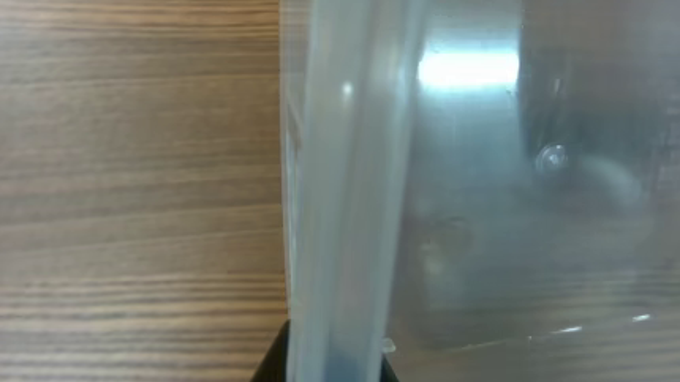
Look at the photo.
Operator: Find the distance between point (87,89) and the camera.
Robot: 23.3 cm
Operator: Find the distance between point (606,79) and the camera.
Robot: 27.7 cm
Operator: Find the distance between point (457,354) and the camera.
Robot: 29.6 cm
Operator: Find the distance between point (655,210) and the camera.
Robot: 29.9 cm
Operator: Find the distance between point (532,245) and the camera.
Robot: 29.1 cm
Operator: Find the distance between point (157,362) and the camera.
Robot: 27.0 cm
